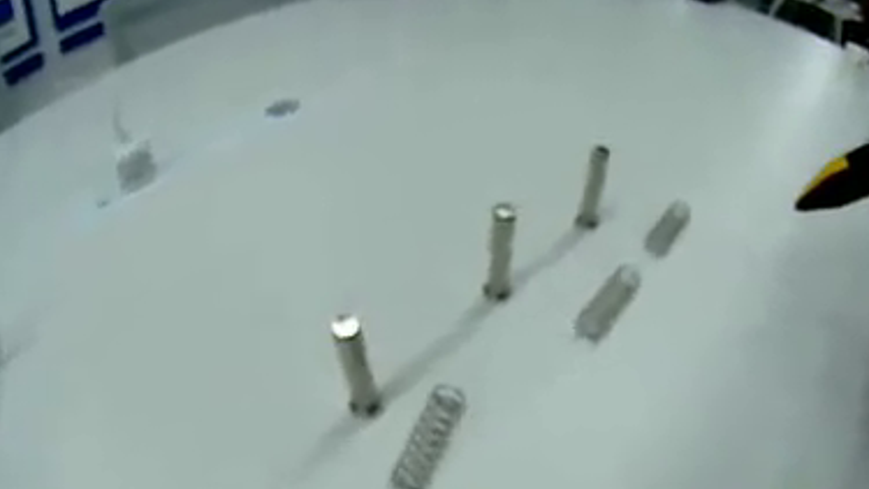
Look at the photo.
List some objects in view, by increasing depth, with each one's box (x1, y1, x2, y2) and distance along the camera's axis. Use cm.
1. silver metal rod: [331, 315, 382, 417], 20.9 cm
2. silver metal rod: [484, 204, 517, 301], 23.6 cm
3. silver metal rod: [575, 267, 640, 343], 26.6 cm
4. silver metal rod: [575, 144, 609, 229], 31.4 cm
5. silver metal rod: [644, 202, 691, 257], 31.4 cm

